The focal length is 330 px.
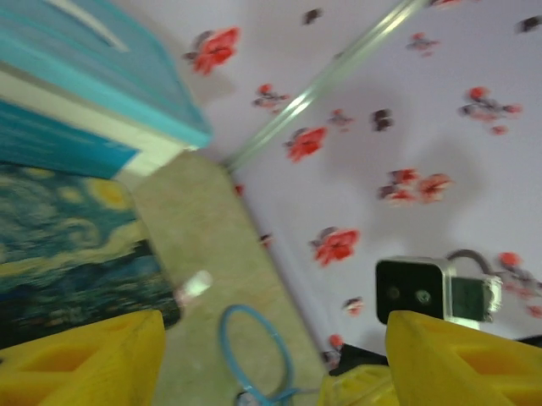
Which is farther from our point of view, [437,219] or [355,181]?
[355,181]

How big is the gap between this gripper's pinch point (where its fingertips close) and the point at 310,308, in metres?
0.712

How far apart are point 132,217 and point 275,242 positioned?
0.523 m

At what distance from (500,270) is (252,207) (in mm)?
571

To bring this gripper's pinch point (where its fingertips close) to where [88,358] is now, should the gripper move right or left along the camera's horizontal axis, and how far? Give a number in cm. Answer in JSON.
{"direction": "left", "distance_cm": 3.8}

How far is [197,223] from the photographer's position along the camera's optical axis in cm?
63.1

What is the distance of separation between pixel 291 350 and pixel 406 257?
0.461m

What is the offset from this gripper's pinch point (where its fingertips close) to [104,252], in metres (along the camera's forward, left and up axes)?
(0.207, 0.153, -0.016)

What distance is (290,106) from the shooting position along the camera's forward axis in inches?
34.87

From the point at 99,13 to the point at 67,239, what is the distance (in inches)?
10.95

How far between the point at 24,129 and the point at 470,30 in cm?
83.1

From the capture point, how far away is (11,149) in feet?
1.038

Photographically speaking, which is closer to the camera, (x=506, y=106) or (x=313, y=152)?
(x=506, y=106)

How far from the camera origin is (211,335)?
468 mm

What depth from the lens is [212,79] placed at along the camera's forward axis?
716 millimetres

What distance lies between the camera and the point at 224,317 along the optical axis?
0.510 m

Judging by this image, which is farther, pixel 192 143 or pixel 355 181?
pixel 355 181

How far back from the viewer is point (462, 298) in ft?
0.605

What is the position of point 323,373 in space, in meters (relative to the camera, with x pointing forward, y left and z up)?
(0.637, -0.100, -0.329)

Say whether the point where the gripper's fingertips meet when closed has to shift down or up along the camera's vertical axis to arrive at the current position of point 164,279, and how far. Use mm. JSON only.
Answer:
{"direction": "down", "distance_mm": 49}

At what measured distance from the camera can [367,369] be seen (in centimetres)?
17.3

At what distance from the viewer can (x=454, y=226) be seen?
0.656 metres

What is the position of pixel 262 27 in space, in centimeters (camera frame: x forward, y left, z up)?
(67.2, 1.8, 35.6)

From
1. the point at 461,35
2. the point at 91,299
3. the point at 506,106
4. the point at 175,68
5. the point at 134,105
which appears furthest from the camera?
the point at 461,35

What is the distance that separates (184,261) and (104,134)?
0.802 ft

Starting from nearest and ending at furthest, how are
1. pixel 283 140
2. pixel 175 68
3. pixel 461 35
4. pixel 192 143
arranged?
1. pixel 192 143
2. pixel 175 68
3. pixel 461 35
4. pixel 283 140

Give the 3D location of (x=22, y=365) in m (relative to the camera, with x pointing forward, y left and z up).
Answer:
(0.063, 0.047, -0.031)
